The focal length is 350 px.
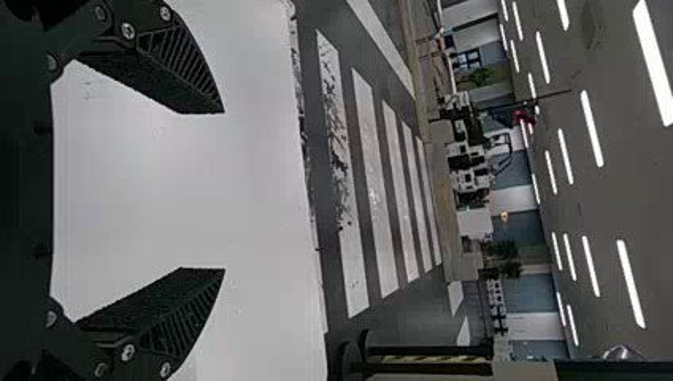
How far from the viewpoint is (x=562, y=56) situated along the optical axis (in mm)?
6423

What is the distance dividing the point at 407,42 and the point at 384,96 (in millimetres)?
2823

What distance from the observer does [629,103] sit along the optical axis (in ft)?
13.382

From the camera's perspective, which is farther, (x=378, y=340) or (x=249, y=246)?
(x=378, y=340)

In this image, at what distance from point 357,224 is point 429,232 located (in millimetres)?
3027

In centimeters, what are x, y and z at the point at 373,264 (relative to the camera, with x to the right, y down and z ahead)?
(27.9, 66.2, 303.0)

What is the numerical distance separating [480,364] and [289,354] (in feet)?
5.910

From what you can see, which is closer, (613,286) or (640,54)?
(640,54)

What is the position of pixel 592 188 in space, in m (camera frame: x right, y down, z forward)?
(4.475, -0.016, 6.098)

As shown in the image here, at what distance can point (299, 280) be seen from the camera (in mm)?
581

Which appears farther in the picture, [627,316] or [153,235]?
[627,316]

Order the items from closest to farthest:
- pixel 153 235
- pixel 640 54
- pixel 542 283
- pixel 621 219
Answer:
pixel 153 235, pixel 640 54, pixel 621 219, pixel 542 283

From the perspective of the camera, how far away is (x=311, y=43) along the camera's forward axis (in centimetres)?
266.7

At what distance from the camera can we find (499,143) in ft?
37.836

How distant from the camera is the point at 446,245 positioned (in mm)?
6468

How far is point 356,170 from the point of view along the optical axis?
304.5cm

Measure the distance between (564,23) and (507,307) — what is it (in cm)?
1129.3

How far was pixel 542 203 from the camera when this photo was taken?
12671 millimetres

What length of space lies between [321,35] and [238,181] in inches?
106.48

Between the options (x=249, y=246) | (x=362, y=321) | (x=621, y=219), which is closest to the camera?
(x=249, y=246)

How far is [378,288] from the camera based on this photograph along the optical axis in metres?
3.040

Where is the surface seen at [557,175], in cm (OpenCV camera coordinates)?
(560.1, -35.3, 888.3)

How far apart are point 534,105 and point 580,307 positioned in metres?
6.206
